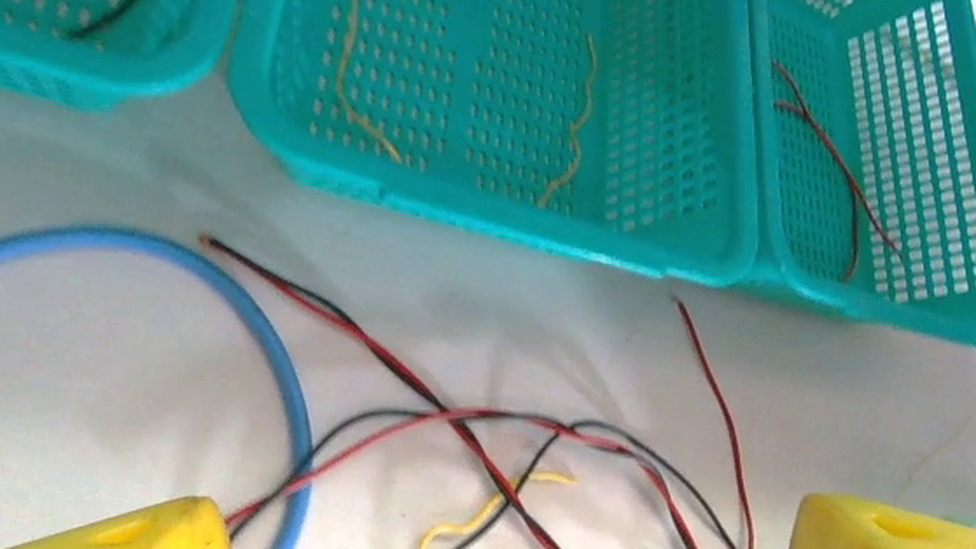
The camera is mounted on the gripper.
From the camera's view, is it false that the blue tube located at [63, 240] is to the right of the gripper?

yes

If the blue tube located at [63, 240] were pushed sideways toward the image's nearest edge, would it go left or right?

left

